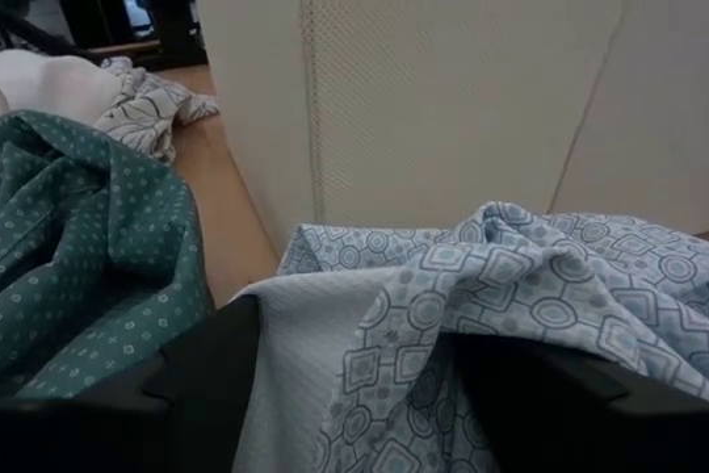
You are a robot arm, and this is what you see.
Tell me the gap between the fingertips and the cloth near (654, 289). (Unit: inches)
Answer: about 2.5 in
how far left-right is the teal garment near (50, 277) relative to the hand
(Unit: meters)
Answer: 0.128 m to the left
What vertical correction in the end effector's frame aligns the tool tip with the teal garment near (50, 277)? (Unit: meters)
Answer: 0.026 m down
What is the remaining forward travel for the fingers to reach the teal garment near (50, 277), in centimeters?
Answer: about 7.2 cm
